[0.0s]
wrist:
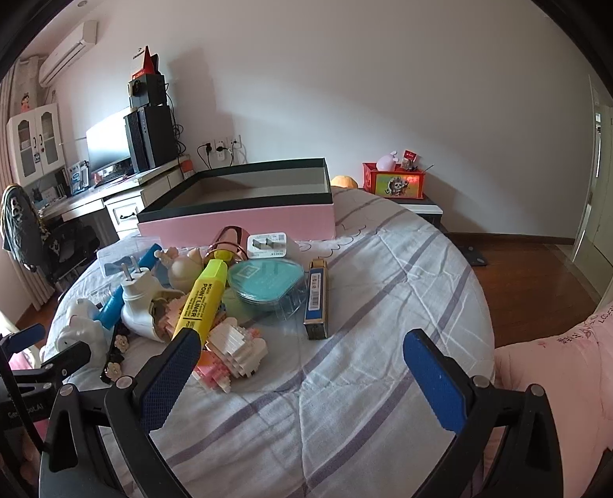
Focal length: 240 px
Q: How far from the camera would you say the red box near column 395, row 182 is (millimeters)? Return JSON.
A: {"answer_mm": 1234}
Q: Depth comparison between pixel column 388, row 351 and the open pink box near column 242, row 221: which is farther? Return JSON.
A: {"answer": "open pink box near column 242, row 221"}
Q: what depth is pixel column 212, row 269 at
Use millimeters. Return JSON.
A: {"answer_mm": 195}
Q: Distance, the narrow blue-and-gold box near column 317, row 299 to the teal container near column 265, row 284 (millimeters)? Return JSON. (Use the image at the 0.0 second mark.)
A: {"answer_mm": 43}
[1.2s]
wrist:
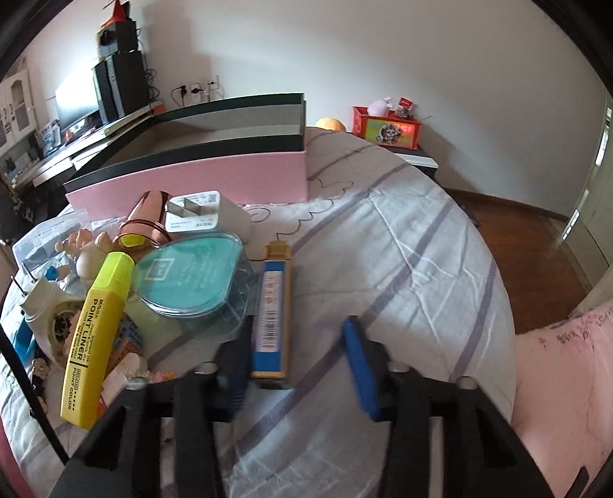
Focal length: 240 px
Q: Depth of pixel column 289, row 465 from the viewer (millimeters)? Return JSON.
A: {"answer_mm": 70}
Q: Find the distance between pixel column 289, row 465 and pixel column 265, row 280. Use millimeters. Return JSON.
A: {"answer_mm": 89}
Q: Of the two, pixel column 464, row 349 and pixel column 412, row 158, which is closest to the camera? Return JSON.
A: {"answer": "pixel column 464, row 349"}
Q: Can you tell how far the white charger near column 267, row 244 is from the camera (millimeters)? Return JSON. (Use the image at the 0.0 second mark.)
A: {"answer_mm": 224}
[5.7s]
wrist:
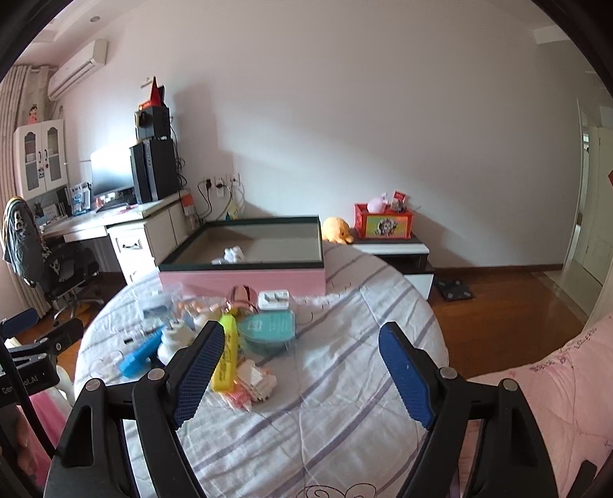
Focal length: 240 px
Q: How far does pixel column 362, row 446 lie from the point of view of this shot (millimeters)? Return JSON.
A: {"answer_mm": 149}
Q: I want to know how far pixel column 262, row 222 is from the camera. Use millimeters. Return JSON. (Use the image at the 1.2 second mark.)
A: {"answer_mm": 182}
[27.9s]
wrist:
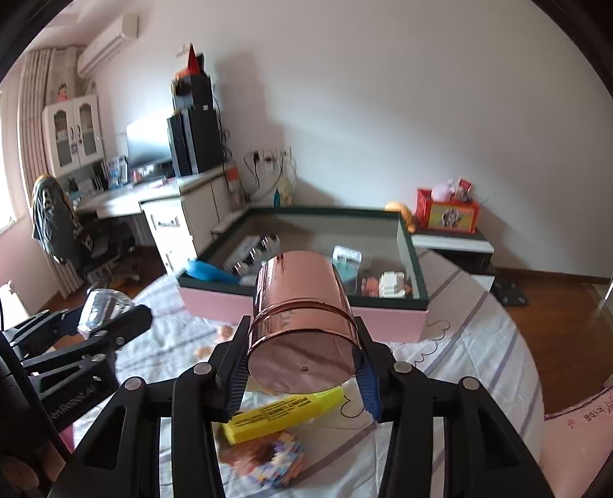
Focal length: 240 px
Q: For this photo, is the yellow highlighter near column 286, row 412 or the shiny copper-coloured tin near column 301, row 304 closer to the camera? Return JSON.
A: {"answer": "shiny copper-coloured tin"}
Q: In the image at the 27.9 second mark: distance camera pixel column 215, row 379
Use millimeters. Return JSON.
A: {"answer_mm": 69}
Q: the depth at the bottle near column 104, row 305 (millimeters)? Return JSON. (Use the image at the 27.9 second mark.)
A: {"answer_mm": 141}
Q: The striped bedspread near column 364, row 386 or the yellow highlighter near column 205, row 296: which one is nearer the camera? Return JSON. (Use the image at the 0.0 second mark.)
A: {"answer": "striped bedspread"}
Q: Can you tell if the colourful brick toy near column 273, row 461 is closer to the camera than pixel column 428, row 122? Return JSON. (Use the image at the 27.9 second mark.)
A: {"answer": true}
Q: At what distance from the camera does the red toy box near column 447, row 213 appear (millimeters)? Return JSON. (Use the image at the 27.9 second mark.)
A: {"answer_mm": 1092}
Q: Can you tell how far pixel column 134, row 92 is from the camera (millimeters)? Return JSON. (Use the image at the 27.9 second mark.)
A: {"answer_mm": 1259}
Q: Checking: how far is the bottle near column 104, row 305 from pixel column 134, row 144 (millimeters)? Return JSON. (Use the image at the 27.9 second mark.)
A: {"answer_mm": 1772}
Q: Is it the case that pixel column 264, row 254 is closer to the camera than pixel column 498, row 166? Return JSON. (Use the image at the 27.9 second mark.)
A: {"answer": true}
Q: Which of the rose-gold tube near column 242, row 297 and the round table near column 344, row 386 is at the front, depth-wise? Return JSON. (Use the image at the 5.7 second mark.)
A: {"answer": "round table"}
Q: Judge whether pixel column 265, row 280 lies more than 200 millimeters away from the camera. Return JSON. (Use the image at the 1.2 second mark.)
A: {"answer": false}
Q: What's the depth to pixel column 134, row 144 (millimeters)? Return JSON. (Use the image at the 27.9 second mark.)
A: {"answer_mm": 1299}
